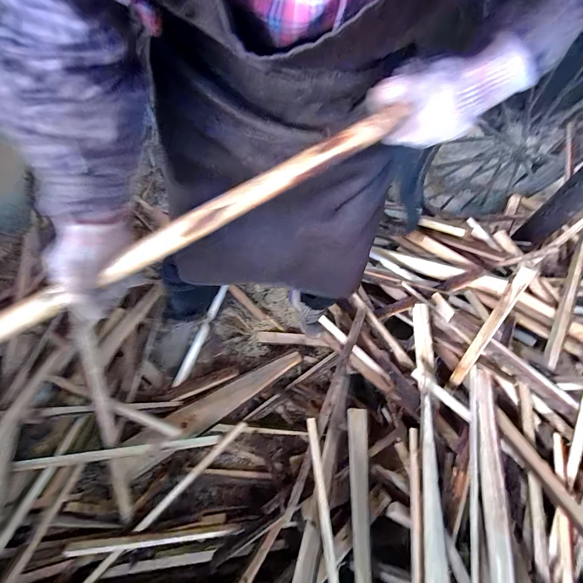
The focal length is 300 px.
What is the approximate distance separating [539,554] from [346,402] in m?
0.429

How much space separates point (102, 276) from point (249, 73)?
0.269 m

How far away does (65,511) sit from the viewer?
64.3 cm

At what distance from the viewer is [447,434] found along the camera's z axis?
65.1cm

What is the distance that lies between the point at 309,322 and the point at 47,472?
0.694 m

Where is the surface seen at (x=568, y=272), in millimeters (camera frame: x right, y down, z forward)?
(696, -48, 741)

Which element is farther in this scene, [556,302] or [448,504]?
[556,302]

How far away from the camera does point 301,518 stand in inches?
25.85

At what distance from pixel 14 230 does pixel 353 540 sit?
4.682 ft

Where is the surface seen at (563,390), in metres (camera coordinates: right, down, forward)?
(0.547, 0.199, 0.593)

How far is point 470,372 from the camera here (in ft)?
2.072

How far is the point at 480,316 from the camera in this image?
0.724 m

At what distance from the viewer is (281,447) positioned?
74.0cm

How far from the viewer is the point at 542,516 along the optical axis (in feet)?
1.779

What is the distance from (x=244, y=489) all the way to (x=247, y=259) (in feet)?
1.744

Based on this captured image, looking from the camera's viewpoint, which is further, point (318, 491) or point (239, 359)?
point (239, 359)

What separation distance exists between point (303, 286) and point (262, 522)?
503 mm

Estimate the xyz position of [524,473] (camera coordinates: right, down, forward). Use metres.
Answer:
(0.454, 0.354, 0.575)

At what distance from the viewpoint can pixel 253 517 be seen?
2.092ft

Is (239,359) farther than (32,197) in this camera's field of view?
No

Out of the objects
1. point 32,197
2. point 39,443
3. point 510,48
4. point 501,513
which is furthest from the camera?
point 32,197

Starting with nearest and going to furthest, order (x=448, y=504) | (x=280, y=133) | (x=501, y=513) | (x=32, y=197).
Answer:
(x=280, y=133) → (x=501, y=513) → (x=448, y=504) → (x=32, y=197)

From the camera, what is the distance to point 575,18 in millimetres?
234
